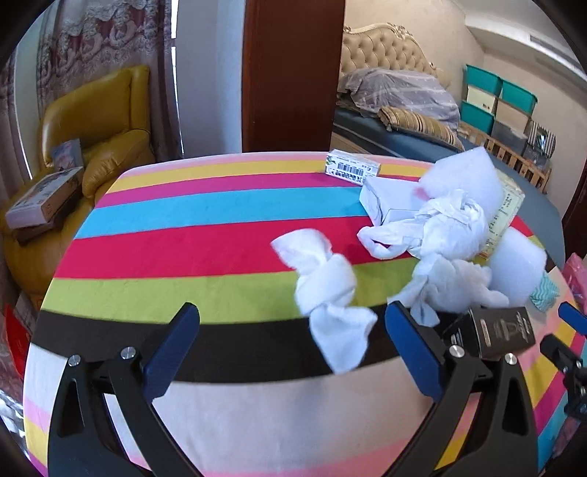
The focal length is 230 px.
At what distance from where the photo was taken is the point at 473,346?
100 mm

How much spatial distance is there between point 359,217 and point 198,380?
21.9cm

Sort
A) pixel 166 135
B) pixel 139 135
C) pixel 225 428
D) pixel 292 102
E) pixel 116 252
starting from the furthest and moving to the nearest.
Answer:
pixel 166 135
pixel 139 135
pixel 292 102
pixel 116 252
pixel 225 428

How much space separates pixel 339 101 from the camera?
150.2cm

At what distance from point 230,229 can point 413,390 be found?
0.21m

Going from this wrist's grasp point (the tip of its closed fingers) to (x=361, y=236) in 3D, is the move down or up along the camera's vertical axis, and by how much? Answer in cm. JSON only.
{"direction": "up", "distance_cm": 4.0}

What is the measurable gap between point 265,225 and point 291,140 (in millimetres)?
481

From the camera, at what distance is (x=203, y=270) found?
0.18m

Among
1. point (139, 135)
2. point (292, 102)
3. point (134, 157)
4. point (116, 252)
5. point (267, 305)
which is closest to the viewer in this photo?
point (267, 305)

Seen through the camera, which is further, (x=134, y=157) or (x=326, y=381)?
(x=134, y=157)

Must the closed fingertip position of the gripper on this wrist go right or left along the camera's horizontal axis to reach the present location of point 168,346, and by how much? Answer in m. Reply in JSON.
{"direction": "left", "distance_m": 0.050}

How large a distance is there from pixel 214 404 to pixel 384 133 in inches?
54.21

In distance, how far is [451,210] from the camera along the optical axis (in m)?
0.16

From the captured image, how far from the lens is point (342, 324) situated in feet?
0.42

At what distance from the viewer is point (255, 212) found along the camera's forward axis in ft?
0.79

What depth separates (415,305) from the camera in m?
0.15

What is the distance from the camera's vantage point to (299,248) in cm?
15.2

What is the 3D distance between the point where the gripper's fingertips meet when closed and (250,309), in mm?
43

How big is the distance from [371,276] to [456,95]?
3664 mm

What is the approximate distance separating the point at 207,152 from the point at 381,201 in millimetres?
1317

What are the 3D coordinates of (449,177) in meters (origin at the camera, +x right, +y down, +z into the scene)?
(0.149, -0.062, 0.173)

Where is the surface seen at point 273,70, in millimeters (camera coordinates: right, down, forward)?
(-51, -437, 459)

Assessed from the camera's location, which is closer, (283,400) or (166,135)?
(283,400)

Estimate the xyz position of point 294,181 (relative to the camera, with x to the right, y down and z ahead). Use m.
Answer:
(0.001, -0.081, 0.297)

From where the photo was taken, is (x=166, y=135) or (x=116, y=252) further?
(x=166, y=135)

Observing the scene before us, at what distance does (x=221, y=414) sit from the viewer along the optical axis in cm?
10.1

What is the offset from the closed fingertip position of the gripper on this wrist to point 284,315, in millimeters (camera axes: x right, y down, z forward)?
(-6, 18, 25)
